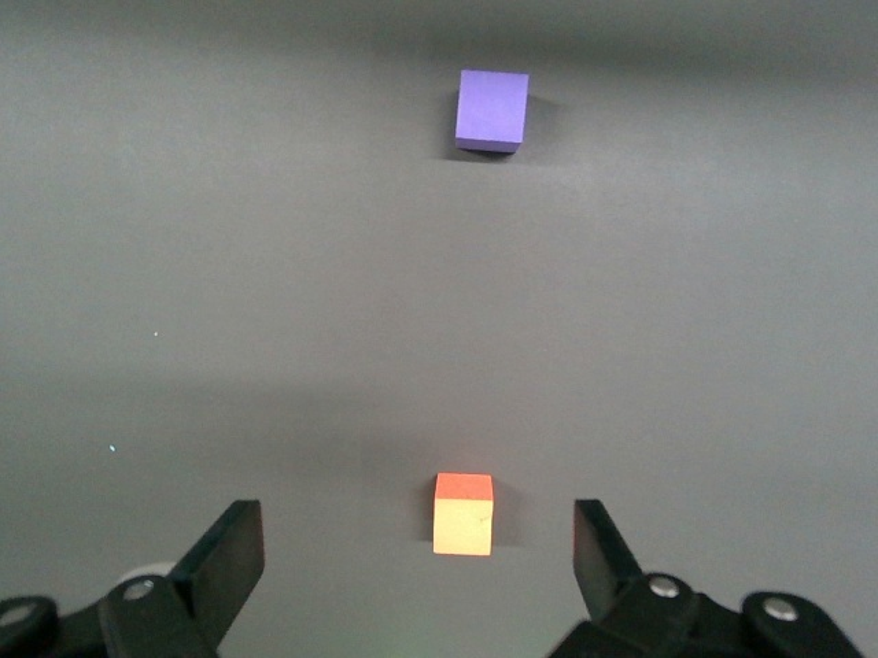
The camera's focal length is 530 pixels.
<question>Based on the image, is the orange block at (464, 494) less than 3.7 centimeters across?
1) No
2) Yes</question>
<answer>1</answer>
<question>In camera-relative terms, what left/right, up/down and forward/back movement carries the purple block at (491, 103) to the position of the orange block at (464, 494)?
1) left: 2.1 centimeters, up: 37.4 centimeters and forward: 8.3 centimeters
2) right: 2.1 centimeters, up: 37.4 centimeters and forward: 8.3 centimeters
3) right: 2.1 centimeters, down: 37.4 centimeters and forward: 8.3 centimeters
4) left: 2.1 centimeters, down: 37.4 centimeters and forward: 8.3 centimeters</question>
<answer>4</answer>
